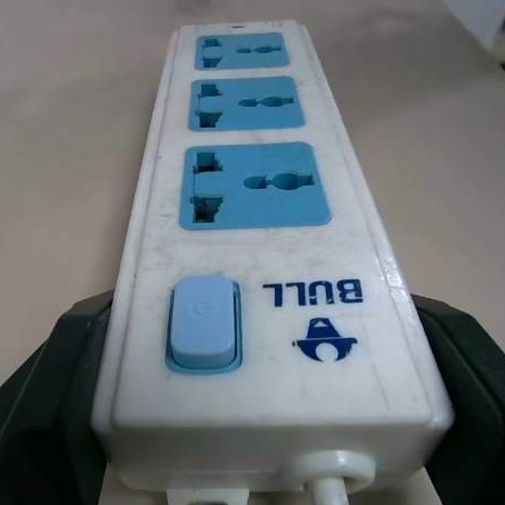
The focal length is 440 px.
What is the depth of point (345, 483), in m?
0.071
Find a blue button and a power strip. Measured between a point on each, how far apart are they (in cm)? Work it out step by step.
Blue button: pixel (204, 323), depth ≈ 7.2 cm
Power strip: pixel (268, 366), depth ≈ 7.0 cm
Difference across the image ≈ 1.2 cm
Depth difference = 7.2 - 7.0 = 0.2 cm
Total distance = sqrt(difference across the image^2 + depth difference^2) = sqrt(1.2^2 + 0.2^2) = 1.2 cm
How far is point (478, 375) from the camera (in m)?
0.064
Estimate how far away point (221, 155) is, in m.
0.110
